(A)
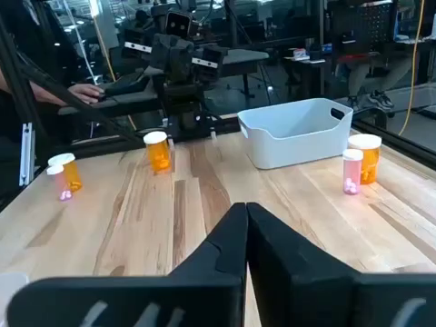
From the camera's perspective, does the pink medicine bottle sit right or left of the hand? Right.
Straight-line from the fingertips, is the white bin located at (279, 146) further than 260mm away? Yes.
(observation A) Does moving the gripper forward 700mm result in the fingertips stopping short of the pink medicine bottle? No.
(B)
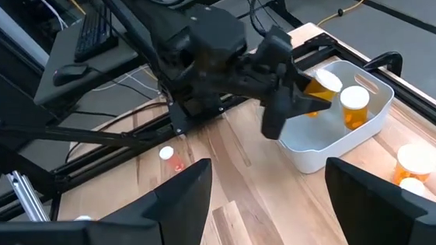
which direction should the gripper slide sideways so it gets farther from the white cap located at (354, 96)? Left.
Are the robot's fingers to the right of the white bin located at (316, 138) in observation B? No.
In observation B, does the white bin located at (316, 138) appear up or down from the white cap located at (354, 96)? Down.
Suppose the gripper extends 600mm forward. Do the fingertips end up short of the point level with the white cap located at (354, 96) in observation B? No.
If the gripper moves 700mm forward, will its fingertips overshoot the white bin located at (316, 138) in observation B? Yes.
